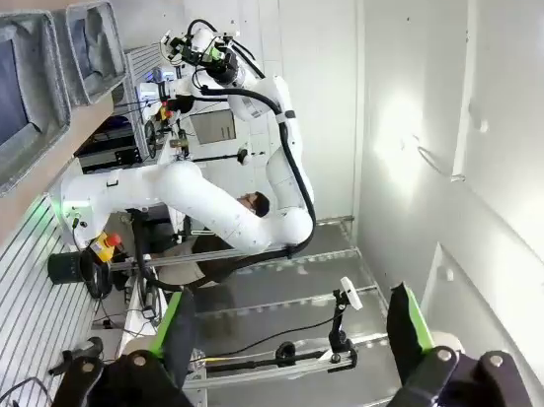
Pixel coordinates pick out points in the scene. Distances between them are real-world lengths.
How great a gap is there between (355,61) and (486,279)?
281.0 cm

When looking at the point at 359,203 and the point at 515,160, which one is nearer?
the point at 515,160

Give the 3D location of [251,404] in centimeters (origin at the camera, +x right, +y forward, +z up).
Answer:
(-16.5, 254.9, -160.8)

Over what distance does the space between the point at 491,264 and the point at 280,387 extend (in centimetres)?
188.5

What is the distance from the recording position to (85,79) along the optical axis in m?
0.77

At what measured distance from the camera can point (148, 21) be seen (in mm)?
3367

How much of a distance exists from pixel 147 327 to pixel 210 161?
2.93 meters

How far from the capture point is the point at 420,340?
4.14 inches

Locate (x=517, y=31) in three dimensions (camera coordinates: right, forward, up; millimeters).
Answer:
(1372, 1491, 963)

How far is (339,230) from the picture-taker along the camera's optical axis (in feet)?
14.76

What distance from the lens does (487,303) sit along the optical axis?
6.726 ft

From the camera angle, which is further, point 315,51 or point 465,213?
point 315,51

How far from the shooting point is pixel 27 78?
491mm

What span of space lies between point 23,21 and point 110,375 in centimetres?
59.3

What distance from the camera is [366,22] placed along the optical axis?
3.52 m

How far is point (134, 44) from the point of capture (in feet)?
11.35

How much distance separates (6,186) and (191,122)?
2829 millimetres

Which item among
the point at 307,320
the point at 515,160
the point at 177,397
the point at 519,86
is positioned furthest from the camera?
the point at 307,320

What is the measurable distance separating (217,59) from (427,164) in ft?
7.80

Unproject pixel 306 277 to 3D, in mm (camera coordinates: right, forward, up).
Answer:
(375, 3818, -802)

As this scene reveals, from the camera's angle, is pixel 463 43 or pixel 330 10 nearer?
pixel 463 43

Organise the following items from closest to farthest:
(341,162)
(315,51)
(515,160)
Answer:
1. (515,160)
2. (315,51)
3. (341,162)

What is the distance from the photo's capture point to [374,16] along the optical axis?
10.848ft
